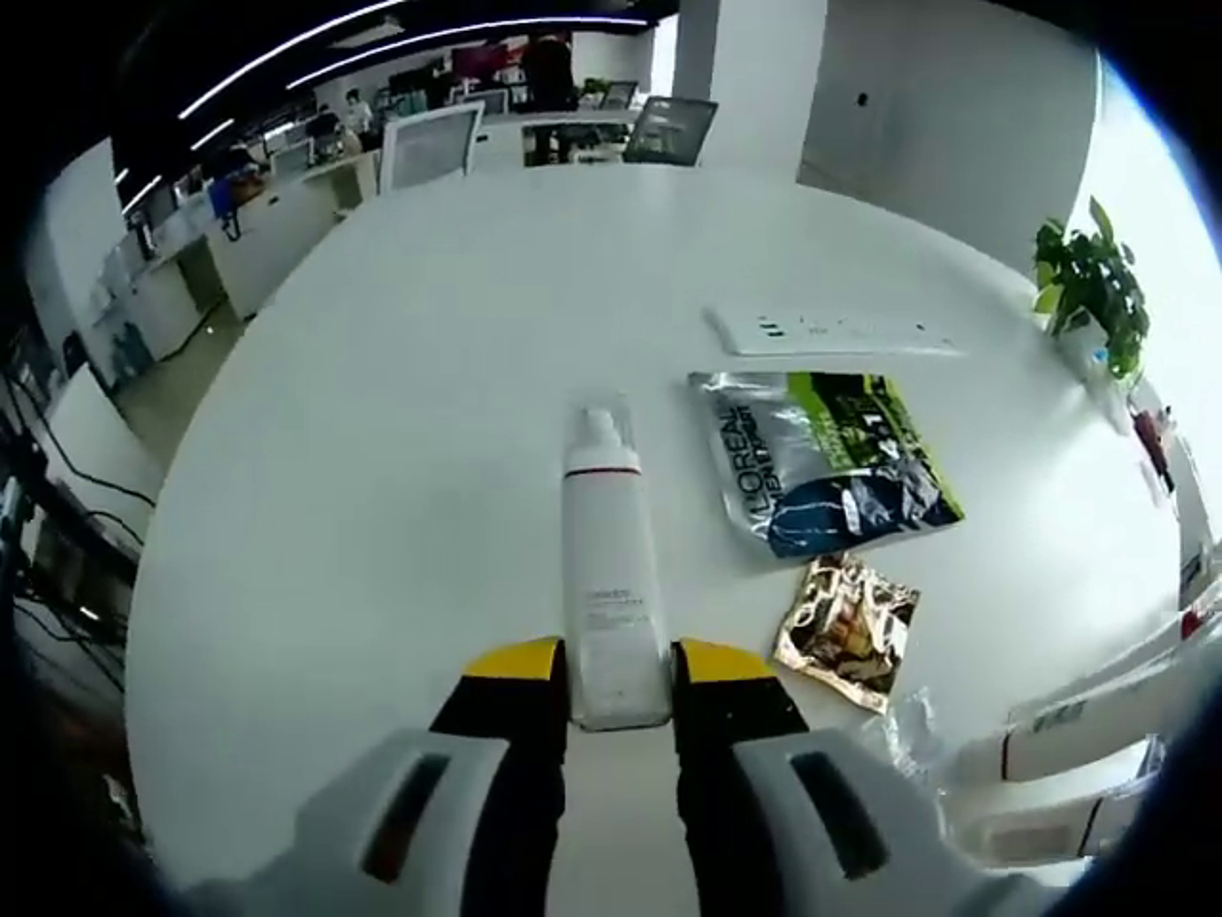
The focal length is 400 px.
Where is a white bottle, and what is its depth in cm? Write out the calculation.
Position in the image: (611, 583)
Endpoints: (562, 572), (655, 564)
Apparent size = √((655 - 562)² + (572 - 564)²) = 93 px
Physical size ≈ 2.7 cm
Distance from the camera = focal length · physical size / apparent size = 400 · 2.7 / 93 = 11.6 cm
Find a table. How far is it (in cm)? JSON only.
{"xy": [382, 421], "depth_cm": 20.0}
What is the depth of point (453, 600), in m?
0.14
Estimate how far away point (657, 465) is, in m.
0.19
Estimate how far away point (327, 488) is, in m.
0.17
